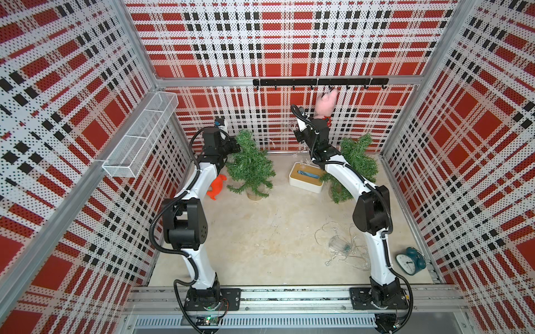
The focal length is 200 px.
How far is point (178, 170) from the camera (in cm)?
115.1
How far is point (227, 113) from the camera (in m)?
1.068
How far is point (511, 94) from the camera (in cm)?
58.8
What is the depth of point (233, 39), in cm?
79.9
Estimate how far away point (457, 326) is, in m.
0.701
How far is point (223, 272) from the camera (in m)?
0.831
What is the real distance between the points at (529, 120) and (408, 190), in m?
0.560
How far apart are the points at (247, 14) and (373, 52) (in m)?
0.520
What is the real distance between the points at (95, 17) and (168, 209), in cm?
66.5
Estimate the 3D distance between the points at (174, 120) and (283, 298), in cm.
97.4
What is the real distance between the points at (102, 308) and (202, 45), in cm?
98.9
